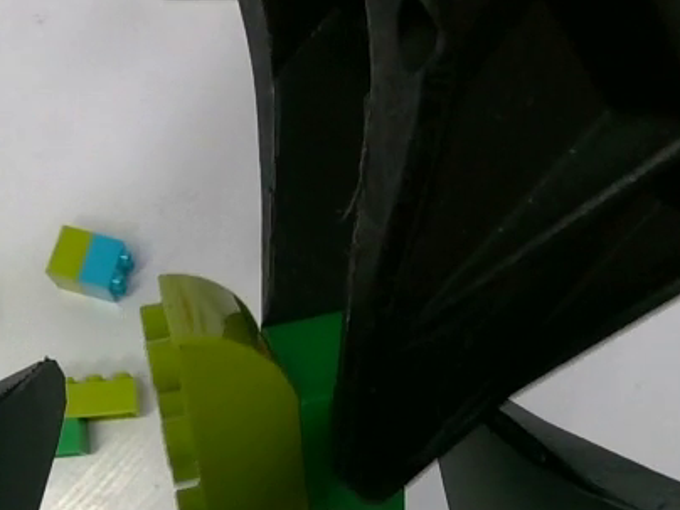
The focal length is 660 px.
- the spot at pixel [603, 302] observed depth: 0.11 m
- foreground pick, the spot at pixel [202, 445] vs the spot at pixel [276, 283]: the spot at pixel [202, 445]
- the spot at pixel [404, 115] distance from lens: 0.09 m
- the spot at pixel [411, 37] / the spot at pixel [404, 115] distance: 0.01 m
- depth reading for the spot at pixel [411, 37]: 0.08 m
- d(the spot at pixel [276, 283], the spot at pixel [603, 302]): 0.06 m
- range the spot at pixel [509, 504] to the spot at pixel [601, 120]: 0.06 m
